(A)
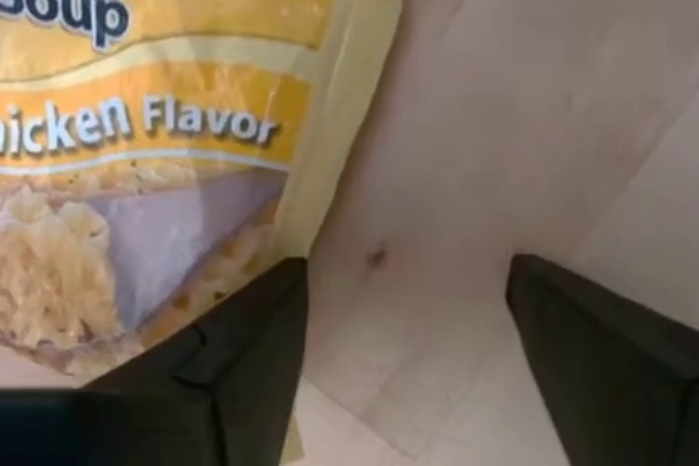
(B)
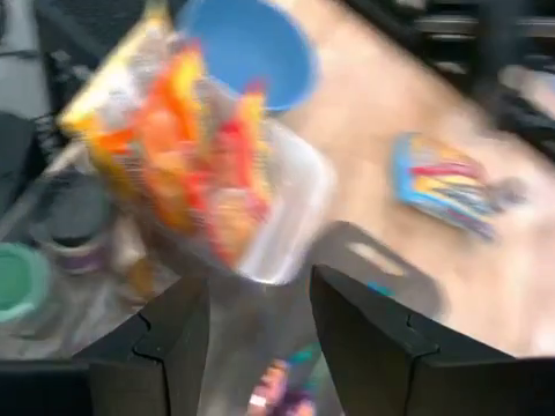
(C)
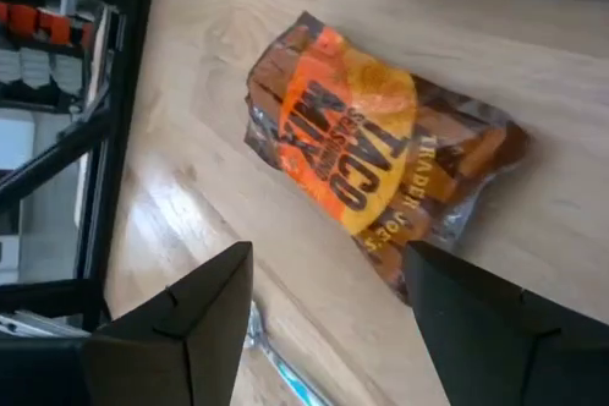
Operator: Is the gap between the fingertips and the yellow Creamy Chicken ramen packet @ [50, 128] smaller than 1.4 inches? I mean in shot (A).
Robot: no
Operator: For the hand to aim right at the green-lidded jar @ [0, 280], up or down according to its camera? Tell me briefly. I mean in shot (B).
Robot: It has to go down to point at the green-lidded jar @ [0, 280].
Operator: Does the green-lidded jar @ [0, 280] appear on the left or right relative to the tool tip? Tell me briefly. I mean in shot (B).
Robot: Left, that's it.
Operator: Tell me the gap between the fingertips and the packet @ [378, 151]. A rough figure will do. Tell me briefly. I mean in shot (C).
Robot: Roughly 2 inches.
